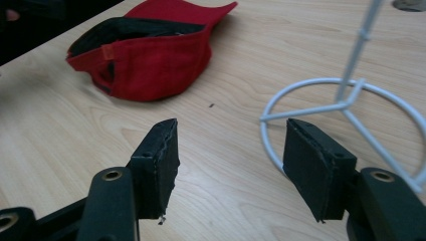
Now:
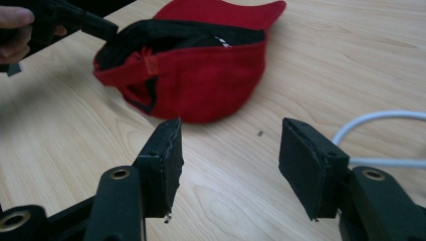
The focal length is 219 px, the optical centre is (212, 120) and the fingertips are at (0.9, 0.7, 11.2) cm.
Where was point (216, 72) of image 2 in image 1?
[161, 57]
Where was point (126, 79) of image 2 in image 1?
[89, 65]
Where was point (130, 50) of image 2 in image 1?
[102, 42]
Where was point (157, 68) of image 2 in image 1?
[112, 55]
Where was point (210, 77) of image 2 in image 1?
[157, 62]
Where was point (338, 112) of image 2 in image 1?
[275, 84]
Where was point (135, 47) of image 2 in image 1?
[108, 40]
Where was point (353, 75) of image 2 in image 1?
[289, 55]
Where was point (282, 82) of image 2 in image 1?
[232, 65]
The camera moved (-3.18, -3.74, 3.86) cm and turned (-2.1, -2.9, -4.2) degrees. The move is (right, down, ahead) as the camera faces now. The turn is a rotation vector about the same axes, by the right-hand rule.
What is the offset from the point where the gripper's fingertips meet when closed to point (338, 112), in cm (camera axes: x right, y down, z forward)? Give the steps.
In image 1: (275, 84)
Lens distortion: small
With the camera's turn undone = (275, 84) rotated by (2.1, 2.9, 4.2) degrees = (290, 80)
Parallax in x = 290 − 338 = -48 px
Pixels from centre = 290 − 212 = 78 px
Depth = (focal length × move right − pixels from centre × move ahead) / parallax = (219 × (-3.18) − 78 × 3.86) / (-48) = (-696.42 − 301.08) / (-48) = -997.5 / (-48) = 20.8 cm
Right of the camera = (x − centre x) × depth / focal length = (338 − 212) × 20.8 / 219 = 12.0 cm
Down from the camera = (y − centre y) × depth / focal length = (112 − 120) × 20.8 / 219 = -0.8 cm
From the fingertips = (right, down, depth) − fingertips = (12.0, -0.8, 20.8) − (0.9, 0.7, 11.2) = (11.1, -1.5, 9.6) cm
Would closing now pinch that exact spot? no
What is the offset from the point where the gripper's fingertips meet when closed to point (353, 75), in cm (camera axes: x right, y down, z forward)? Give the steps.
In image 1: (289, 55)
Lens distortion: small
With the camera's turn undone = (289, 55) rotated by (2.1, 2.9, 4.2) degrees = (308, 51)
Parallax in x = 308 − 353 = -45 px
Pixels from centre = 308 − 212 = 96 px
Depth = (focal length × move right − pixels from centre × move ahead) / parallax = (219 × (-3.18) − 96 × 3.86) / (-45) = (-696.42 − 370.56) / (-45) = -1066.98 / (-45) = 23.7 cm
Right of the camera = (x − centre x) × depth / focal length = (353 − 212) × 23.7 / 219 = 15.3 cm
Down from the camera = (y − centre y) × depth / focal length = (75 − 120) × 23.7 / 219 = -4.9 cm
From the fingertips = (right, down, depth) − fingertips = (15.3, -4.9, 23.7) − (0.9, 0.7, 11.2) = (14.4, -5.6, 12.5) cm
Would closing now pinch that exact spot? no
